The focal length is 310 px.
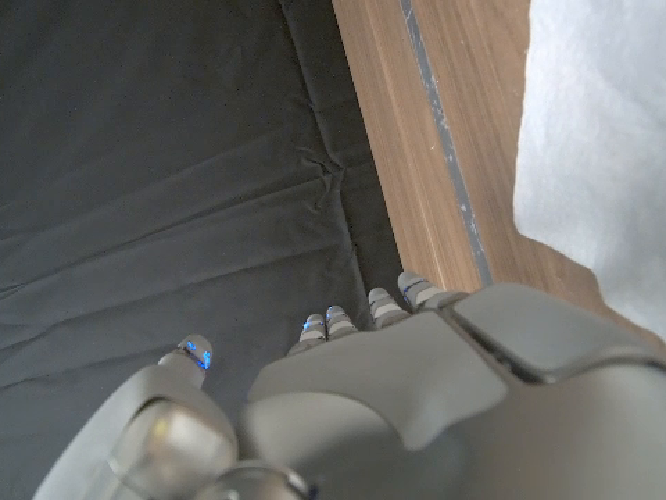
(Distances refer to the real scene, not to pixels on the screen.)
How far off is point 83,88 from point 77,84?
0.019 m

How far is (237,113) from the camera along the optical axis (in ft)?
1.769

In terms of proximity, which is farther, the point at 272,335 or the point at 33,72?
the point at 33,72

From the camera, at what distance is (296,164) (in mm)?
525

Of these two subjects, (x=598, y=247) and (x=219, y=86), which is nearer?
(x=598, y=247)

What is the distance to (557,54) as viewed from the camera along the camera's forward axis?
0.448 feet

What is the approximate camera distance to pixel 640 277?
11.5 centimetres

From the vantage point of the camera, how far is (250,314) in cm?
50.4

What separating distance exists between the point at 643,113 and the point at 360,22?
1.275ft

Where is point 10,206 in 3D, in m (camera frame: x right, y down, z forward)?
(-0.647, -0.081, 0.545)

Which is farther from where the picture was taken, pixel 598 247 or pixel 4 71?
pixel 4 71

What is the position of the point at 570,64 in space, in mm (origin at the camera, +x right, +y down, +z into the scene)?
(89, -65, 132)

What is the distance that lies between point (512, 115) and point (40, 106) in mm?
814

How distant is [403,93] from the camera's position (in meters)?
0.322

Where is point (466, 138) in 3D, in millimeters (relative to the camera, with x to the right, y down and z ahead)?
(89, -69, 225)

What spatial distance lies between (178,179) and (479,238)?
49.8 centimetres

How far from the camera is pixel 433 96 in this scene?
259 mm

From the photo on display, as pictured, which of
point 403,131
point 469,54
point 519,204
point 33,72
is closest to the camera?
point 519,204

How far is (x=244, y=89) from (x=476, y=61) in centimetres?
45.4

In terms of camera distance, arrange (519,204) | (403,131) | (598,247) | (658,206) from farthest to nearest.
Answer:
(403,131) > (519,204) > (598,247) > (658,206)

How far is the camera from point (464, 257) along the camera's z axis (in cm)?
27.2

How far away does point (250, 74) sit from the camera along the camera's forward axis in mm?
545

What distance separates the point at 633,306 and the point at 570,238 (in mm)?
40
